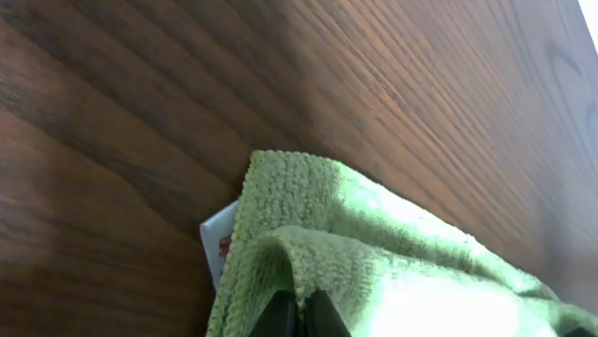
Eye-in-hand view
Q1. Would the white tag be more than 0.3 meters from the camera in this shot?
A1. nope

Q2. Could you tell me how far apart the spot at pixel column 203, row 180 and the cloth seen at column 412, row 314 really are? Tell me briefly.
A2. Around 0.095 meters.

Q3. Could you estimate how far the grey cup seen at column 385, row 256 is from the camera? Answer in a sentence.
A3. This photo doesn't show any grey cup.

